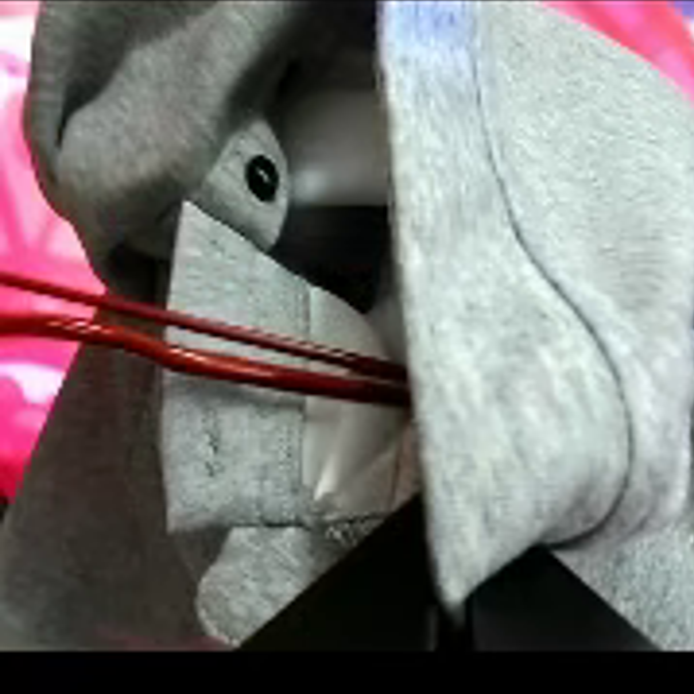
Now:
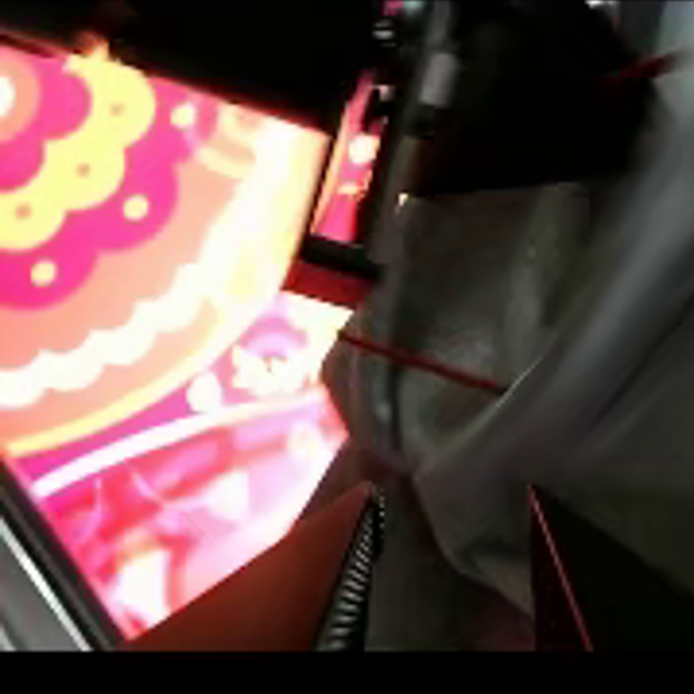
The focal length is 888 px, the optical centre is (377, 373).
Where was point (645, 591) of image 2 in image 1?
on the gripper
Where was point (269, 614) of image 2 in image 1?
on the gripper
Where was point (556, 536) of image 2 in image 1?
on the gripper
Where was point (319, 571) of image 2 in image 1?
on the gripper
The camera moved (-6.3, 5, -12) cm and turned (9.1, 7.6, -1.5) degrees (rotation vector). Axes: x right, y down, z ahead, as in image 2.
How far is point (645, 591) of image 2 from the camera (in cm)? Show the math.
In image 1: it moves with the camera, so can't triangulate
Depth ≈ 11.9 cm
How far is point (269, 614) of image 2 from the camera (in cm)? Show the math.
In image 1: it moves with the camera, so can't triangulate
Depth ≈ 11.2 cm
